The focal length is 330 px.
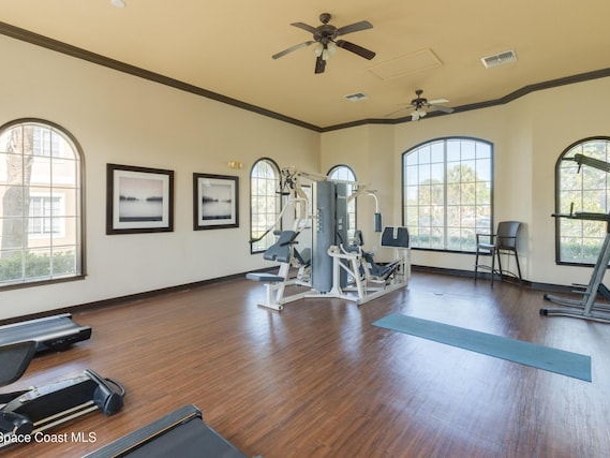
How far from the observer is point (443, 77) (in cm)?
557

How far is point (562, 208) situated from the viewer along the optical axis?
5873 mm

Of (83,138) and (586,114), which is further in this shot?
(586,114)

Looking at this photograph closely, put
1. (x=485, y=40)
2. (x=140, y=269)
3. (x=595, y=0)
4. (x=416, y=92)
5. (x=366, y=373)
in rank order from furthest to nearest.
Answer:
(x=416, y=92)
(x=140, y=269)
(x=485, y=40)
(x=595, y=0)
(x=366, y=373)

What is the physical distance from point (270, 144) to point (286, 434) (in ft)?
20.3

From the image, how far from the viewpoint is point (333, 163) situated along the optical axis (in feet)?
28.1

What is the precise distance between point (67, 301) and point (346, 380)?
3905mm

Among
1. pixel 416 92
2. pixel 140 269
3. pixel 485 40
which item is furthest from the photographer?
pixel 416 92

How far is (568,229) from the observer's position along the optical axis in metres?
5.83

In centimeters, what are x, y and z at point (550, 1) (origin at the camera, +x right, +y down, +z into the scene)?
(257, -239, 358)

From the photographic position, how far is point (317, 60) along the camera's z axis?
13.1ft

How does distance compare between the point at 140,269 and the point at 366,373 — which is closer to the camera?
the point at 366,373

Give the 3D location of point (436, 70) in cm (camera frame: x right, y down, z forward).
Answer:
(205, -247, 527)

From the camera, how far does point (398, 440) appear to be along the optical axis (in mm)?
2066

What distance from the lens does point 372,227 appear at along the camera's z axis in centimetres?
806

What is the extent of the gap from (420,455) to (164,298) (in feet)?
14.5

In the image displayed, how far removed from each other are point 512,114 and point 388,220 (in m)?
3.23

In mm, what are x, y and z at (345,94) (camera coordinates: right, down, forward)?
(766, -2540, 6360)

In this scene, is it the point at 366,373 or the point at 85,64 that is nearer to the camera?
the point at 366,373

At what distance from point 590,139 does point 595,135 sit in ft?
0.29

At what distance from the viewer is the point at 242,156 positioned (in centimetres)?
675

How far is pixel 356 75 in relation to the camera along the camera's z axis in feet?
17.8

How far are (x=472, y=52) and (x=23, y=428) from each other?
20.0 ft
